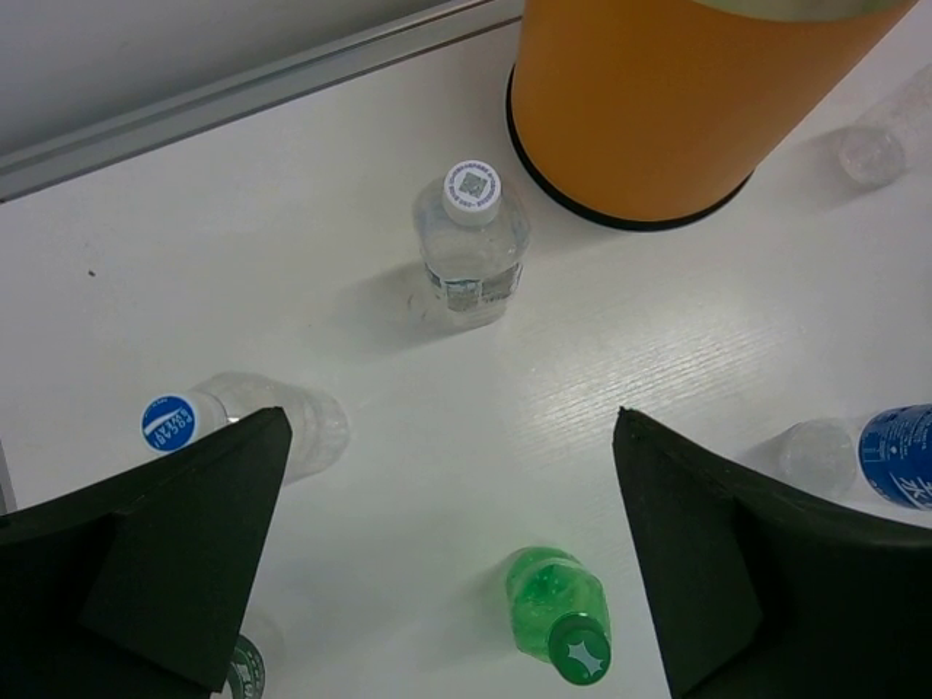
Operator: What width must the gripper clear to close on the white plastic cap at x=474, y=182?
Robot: Around 2.8 cm.
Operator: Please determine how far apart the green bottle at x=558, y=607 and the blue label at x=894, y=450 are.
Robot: Around 22.0 cm.
